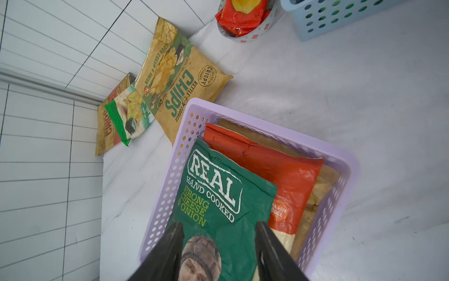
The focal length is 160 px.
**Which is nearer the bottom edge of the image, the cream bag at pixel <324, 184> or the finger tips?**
The finger tips

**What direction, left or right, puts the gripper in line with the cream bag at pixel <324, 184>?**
Right

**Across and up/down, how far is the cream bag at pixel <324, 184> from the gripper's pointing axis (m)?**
Right by 0.134 m; down by 0.048 m

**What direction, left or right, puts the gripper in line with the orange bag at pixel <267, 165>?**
Right

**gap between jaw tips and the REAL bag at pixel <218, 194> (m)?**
Around 0.146 m

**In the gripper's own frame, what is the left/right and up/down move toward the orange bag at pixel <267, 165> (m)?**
Right by 0.066 m; down by 0.037 m

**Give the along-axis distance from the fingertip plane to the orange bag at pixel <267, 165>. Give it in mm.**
Around 116 mm

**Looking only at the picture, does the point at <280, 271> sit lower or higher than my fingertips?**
Lower

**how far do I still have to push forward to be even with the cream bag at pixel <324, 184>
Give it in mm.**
Around 94 mm

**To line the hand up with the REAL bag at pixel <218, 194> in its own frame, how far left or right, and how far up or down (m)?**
Left by 0.001 m; down by 0.087 m

